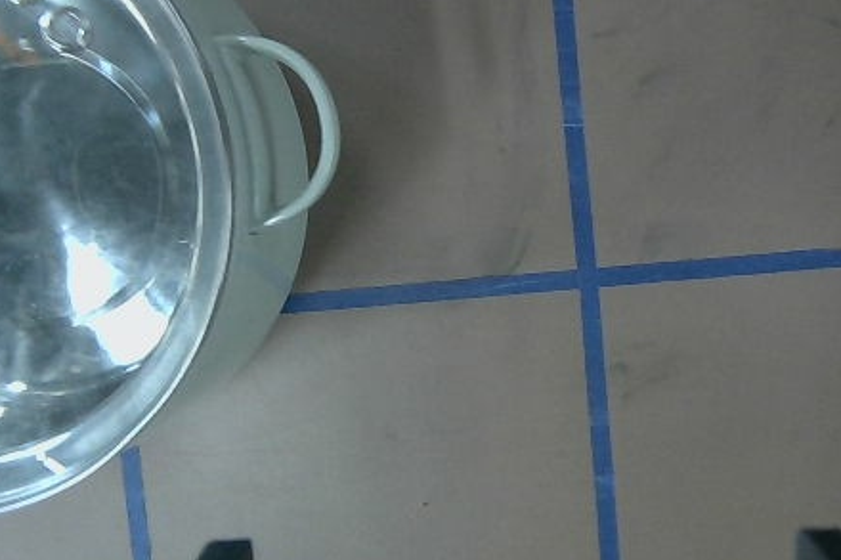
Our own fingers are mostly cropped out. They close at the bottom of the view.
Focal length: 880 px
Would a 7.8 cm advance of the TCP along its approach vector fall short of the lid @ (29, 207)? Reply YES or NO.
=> YES
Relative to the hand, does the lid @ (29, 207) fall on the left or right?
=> left
